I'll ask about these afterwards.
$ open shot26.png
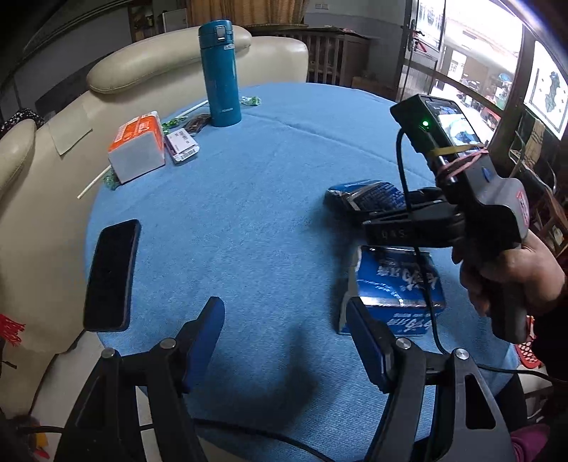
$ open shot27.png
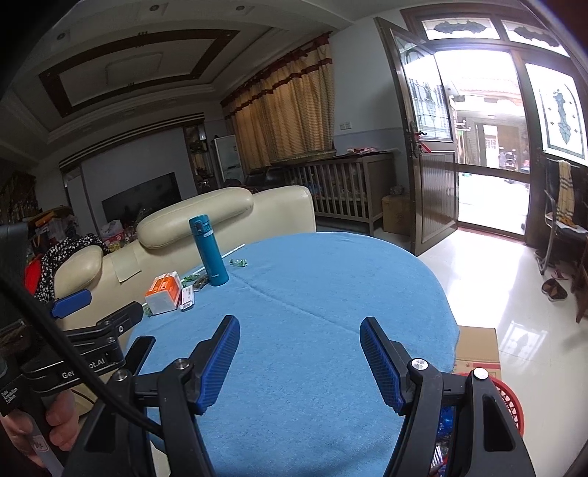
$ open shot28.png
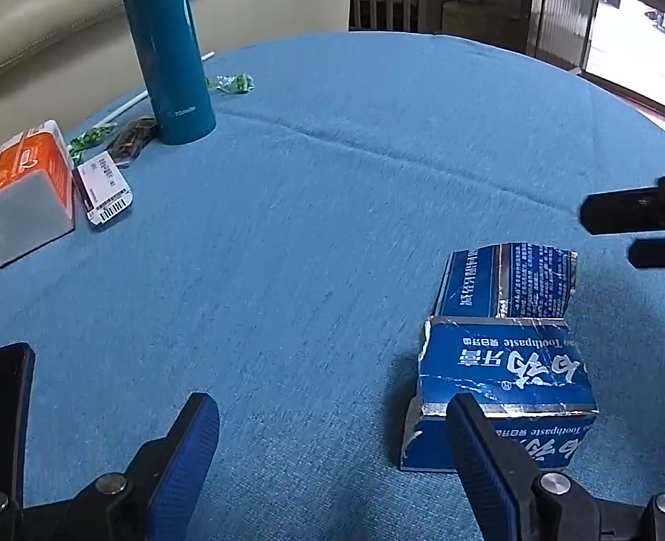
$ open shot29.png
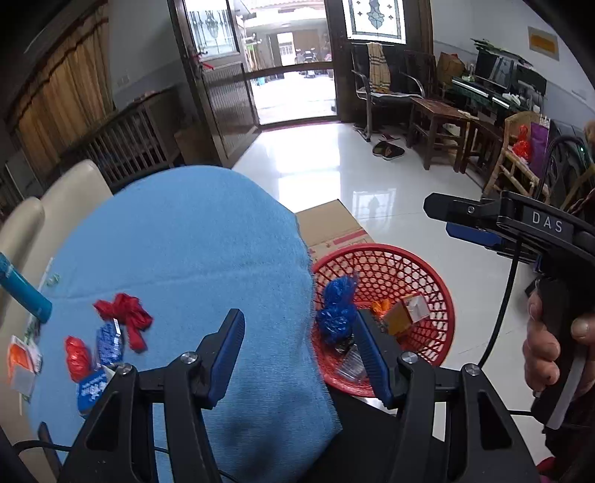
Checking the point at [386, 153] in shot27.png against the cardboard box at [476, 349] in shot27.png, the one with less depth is the cardboard box at [476, 349] in shot27.png.
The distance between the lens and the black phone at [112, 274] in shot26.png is 0.190 m.
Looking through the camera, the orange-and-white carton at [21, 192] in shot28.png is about 0.278 m away.
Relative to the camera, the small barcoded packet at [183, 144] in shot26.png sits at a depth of 0.318 m.
